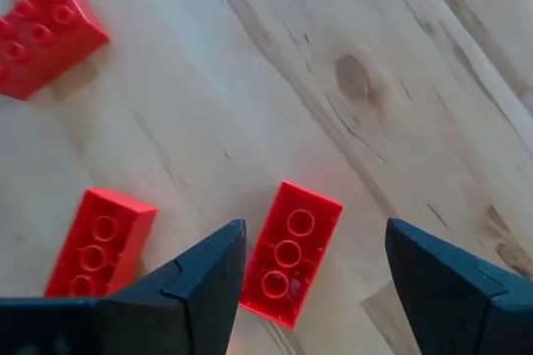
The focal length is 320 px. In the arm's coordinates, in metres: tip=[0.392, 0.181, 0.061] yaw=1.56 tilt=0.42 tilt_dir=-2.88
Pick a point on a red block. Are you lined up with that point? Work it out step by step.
Red block: at (304, 214)
Spot straight below the gripper: (323, 219)
Error right in the picture ≈ -0.009 m
Error up in the picture ≈ 0.003 m
Picture right, in the arm's axes = (cos(yaw), sin(yaw)) = (cos(1.56), sin(1.56)) = (0.011, 1.000)
Picture up, in the arm's axes = (-sin(yaw), cos(yaw)) = (-1.000, 0.011)
Move = error right × picture right + error up × picture up = -0.009 × (0.011, 1.000) + 0.003 × (-1.000, 0.011) = (-0.003, -0.009) m
Target = tip + move = (0.392, 0.181) + (-0.003, -0.009) = (0.389, 0.172) m
Distance to move = √((-0.003)² + (-0.009)²) = 0.009 m
Lined up (within 0.02 m)? 0.009 < 0.02, so yes
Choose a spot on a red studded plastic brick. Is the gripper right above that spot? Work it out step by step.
Red studded plastic brick: at (96, 265)
Spot straight below the gripper: (323, 219)
Error right in the picture ≈ -0.115 m
Error up in the picture ≈ -0.024 m
Picture right, in the arm's axes = (cos(yaw), sin(yaw)) = (cos(1.56), sin(1.56)) = (0.011, 1.000)
Picture up, in the arm's axes = (-sin(yaw), cos(yaw)) = (-1.000, 0.011)
Move = error right × picture right + error up × picture up = -0.115 × (0.011, 1.000) + (-0.024) × (-1.000, 0.011) = (0.023, -0.115) m
Target = tip + move = (0.392, 0.181) + (0.023, -0.115) = (0.415, 0.066) m
Distance to move = √(0.023² + (-0.115)²) = 0.117 m
Lined up (within 0.02 m)? 0.117 ≥ 0.02, so no
